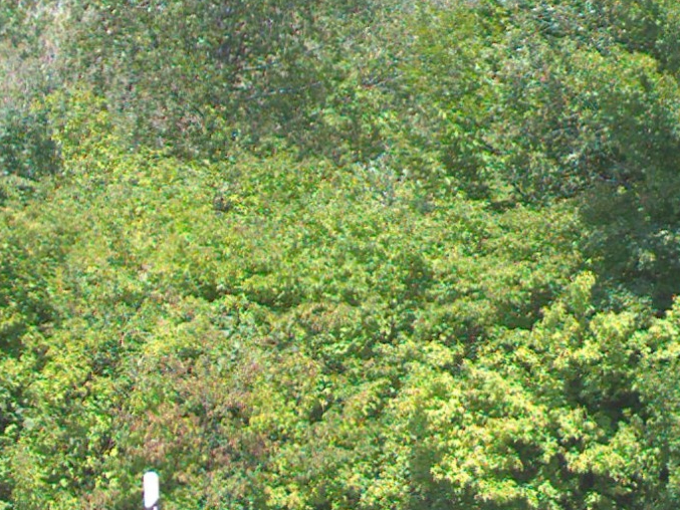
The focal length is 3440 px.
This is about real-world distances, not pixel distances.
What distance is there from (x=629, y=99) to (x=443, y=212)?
169 inches

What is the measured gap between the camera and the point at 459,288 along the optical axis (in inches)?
1154

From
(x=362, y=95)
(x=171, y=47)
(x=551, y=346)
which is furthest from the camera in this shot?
(x=171, y=47)

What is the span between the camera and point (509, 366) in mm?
27226

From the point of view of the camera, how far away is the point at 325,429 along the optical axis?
28.4 m

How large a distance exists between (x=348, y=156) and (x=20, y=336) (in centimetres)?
1011

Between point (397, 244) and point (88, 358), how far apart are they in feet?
10.3

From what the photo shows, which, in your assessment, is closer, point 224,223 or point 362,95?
point 224,223

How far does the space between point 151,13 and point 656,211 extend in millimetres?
11437

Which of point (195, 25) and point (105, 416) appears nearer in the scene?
point (105, 416)

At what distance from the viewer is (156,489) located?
1111 inches

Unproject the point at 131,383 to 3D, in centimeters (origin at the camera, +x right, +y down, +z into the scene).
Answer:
(-177, 108, 2920)

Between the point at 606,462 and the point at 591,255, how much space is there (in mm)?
2378

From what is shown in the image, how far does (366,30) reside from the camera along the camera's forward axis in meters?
37.2

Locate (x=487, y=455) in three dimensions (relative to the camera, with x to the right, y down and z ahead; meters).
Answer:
(1.17, 1.58, 27.17)

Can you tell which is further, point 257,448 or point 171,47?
point 171,47

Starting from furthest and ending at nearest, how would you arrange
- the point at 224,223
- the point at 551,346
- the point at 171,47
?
the point at 171,47, the point at 224,223, the point at 551,346

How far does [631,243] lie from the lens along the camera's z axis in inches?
1063

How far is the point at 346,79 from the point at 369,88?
6.62 feet

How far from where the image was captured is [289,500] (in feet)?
94.1

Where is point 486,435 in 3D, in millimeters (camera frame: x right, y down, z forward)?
(1155, 1408, 27071)

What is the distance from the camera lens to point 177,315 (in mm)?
30011

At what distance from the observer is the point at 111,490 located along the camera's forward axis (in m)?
29.3
